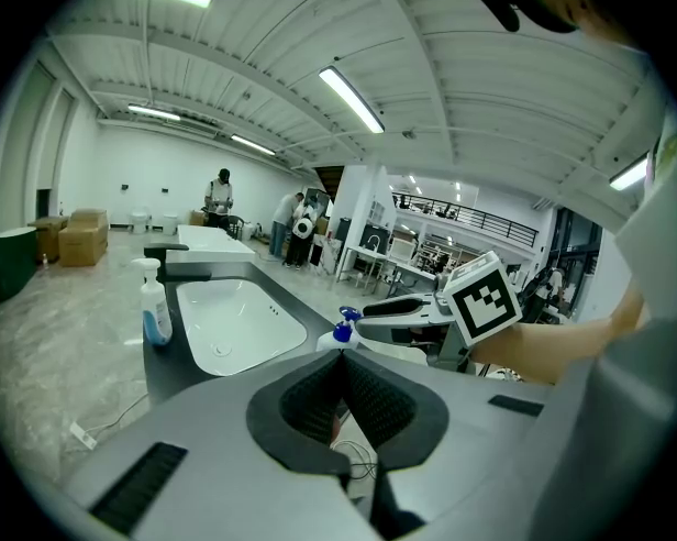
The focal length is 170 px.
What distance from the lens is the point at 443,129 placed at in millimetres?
1581

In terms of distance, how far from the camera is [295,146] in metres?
3.65

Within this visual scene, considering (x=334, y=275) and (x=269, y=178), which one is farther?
(x=269, y=178)

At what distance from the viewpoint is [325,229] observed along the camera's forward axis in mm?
4060

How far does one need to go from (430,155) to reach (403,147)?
52.7 cm

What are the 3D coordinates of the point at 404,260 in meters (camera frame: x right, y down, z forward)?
(1.289, -0.204, 3.093)

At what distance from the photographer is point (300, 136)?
3.22 m

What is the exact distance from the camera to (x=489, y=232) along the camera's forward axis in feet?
11.09

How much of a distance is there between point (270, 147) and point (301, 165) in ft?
3.31

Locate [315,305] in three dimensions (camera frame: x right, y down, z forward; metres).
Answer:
(-0.316, 0.486, 2.286)

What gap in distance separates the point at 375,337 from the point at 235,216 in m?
5.37

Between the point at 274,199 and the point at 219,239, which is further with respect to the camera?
the point at 274,199

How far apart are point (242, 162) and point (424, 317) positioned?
226.11 inches

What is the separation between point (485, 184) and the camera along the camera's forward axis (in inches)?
93.66

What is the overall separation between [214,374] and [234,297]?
41.7cm

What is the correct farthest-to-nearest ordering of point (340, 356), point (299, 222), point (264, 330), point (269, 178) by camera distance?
point (269, 178), point (299, 222), point (264, 330), point (340, 356)

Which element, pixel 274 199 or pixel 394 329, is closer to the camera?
pixel 394 329

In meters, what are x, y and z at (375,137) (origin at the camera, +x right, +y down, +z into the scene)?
(0.708, -2.558, 2.671)

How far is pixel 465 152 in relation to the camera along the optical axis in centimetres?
200.7

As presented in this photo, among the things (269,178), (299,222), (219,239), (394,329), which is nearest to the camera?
(394,329)

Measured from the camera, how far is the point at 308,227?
290.5 centimetres

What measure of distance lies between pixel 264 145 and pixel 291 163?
1229 millimetres

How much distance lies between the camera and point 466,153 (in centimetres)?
202.5
